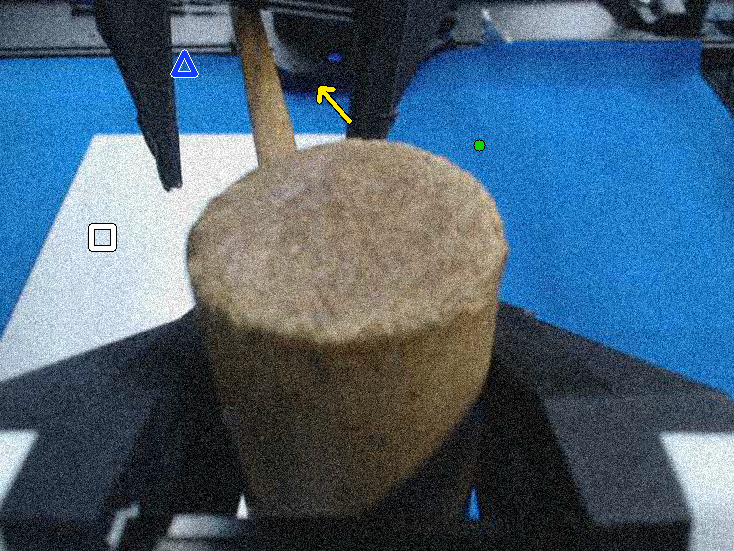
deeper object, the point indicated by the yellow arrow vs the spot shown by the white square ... the point indicated by the yellow arrow
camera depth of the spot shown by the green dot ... 56.9 centimetres
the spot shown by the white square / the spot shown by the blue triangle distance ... 23.4 centimetres
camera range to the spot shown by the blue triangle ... 65.8 centimetres
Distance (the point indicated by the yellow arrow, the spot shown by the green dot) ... 15.0 centimetres
